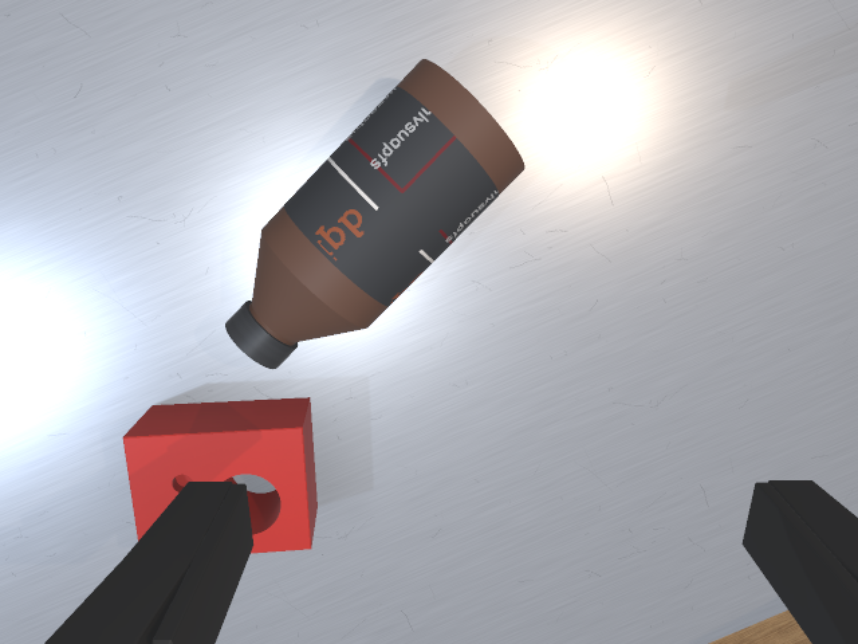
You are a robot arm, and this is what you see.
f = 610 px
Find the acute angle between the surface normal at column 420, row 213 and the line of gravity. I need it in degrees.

18 degrees.

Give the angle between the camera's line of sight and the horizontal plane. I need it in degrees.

75 degrees.

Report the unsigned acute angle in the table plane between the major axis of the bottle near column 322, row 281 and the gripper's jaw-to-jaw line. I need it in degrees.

45 degrees.

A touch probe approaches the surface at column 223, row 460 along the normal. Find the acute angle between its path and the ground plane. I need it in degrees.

90 degrees.

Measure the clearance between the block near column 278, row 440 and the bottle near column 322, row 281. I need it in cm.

2.7 cm.

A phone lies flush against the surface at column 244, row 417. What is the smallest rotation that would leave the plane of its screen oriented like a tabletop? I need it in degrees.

90 degrees.

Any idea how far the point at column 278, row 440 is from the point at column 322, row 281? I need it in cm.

8.4 cm.

